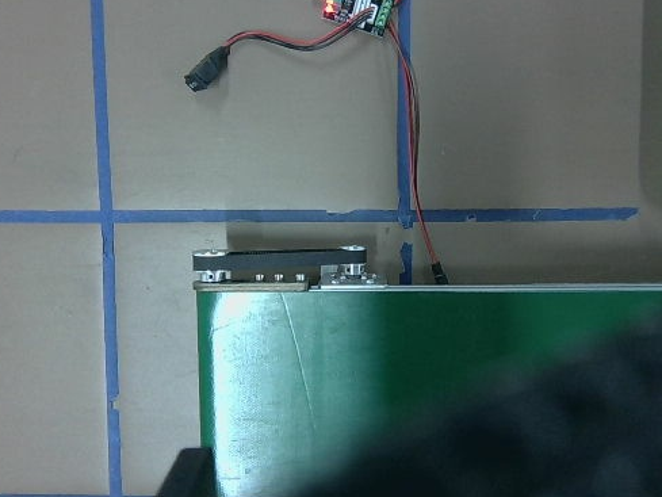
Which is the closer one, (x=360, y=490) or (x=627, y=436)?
(x=360, y=490)

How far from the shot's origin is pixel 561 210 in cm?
49.6

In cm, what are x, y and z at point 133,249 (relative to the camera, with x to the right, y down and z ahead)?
(-16.0, 0.1, 51.4)

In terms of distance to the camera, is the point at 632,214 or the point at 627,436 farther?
the point at 632,214

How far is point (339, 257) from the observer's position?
461 mm

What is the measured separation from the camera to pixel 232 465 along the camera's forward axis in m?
0.454

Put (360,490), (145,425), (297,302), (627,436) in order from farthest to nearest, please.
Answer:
(145,425) → (297,302) → (627,436) → (360,490)

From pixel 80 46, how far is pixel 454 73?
0.296 meters

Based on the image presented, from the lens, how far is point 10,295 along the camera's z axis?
0.523m

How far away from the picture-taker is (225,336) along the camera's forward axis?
0.445 meters

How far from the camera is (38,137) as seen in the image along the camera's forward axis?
0.508 meters

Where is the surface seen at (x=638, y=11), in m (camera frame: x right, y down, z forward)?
(0.240, -0.185, 0.478)

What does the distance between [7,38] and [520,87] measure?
40.7 cm

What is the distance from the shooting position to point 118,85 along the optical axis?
50.0cm

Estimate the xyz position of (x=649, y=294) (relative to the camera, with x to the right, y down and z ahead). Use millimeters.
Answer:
(220, 32, 428)

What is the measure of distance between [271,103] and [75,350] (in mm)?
258

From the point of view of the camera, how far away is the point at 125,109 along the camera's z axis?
50.2cm

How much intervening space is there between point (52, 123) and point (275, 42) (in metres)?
0.190

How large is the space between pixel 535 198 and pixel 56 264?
1.282 feet

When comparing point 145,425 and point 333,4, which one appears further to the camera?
point 145,425

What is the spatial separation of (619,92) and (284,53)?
10.44 inches

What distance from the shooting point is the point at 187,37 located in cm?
49.4

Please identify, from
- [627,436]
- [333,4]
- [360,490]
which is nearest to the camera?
[360,490]
